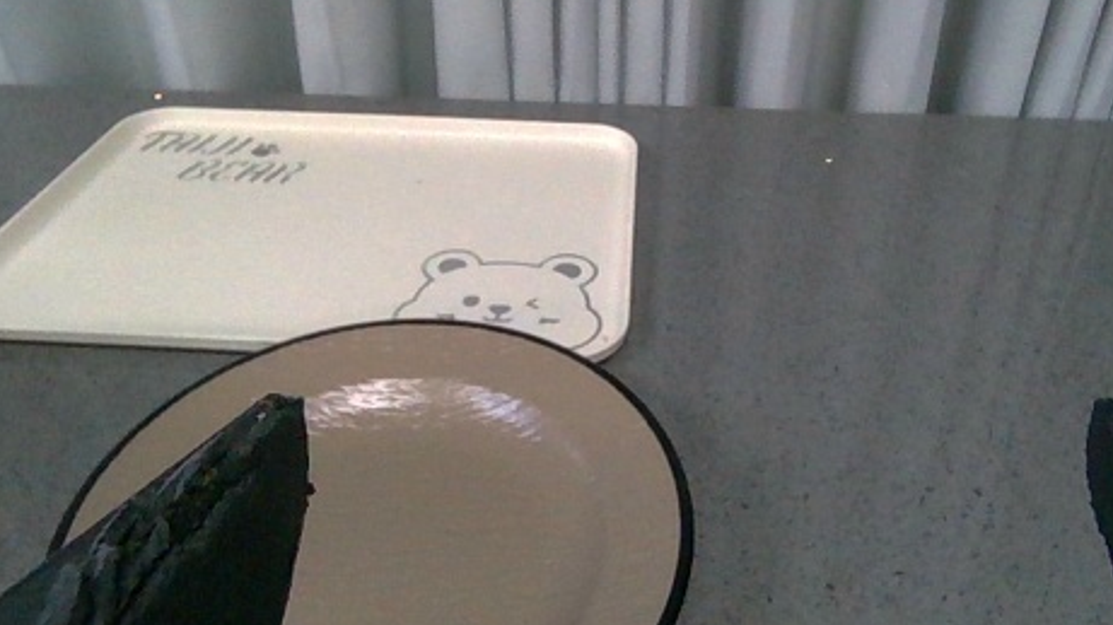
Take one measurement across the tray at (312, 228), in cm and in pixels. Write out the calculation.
True size ~ 37.3 cm
Edge pixels: (8, 222), (633, 244)
Apparent size = sqrt((633 - 8)**2 + (244 - 222)**2) = 625 px
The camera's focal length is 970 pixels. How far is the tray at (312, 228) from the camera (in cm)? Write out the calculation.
Distance from the camera = focal length * true size / apparent size = 970 * 37.3 / 625 = 57.9 cm
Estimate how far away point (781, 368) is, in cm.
48.0
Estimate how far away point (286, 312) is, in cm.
51.0
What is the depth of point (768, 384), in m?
0.468
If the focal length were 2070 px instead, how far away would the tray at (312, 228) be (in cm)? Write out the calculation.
Distance from the camera = focal length * true size / apparent size = 2070 * 37.3 / 625 = 123.5 cm
